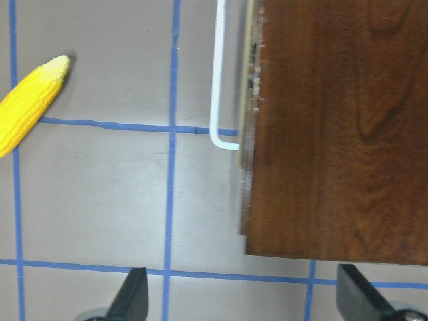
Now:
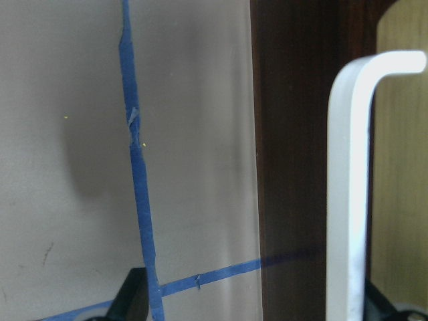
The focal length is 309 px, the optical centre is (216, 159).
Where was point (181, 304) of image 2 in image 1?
[205, 142]
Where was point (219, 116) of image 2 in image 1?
[243, 40]
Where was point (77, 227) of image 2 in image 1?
[162, 84]
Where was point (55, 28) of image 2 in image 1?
out of view
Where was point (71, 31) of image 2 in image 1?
out of view
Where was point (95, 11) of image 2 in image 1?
out of view
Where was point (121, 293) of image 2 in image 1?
on the gripper
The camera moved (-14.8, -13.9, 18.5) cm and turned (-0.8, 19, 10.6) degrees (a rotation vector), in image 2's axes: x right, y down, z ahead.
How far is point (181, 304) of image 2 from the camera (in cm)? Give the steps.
In image 1: (205, 142)
Lens distortion: small
Without the rotation = (205, 142) rotated by (0.8, -19, -10.6) degrees = (94, 149)
Disparity in y = 149 - 304 = -155 px
Pixels from centre = 149 - 159 = -10 px
Depth = (focal length * move down - pixels from centre * move ahead) / disparity = (309 * (-13.9) - (-10) * 18.5) / (-155) = (-4295.1 - (-185)) / (-155) = -4110.1 / (-155) = 26.5 cm
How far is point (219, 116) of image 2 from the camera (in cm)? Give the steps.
In image 1: (243, 40)
Lens distortion: small
Without the rotation = (243, 40) rotated by (0.8, -19, -10.6) degrees = (115, 37)
Disparity in x = 115 - 219 = -104 px
Pixels from centre = 115 - 216 = -101 px
Depth = (focal length * move right - pixels from centre * move ahead) / disparity = (309 * (-14.8) - (-101) * 18.5) / (-104) = (-4573.2 - (-1868.5)) / (-104) = -2704.7 / (-104) = 26.0 cm
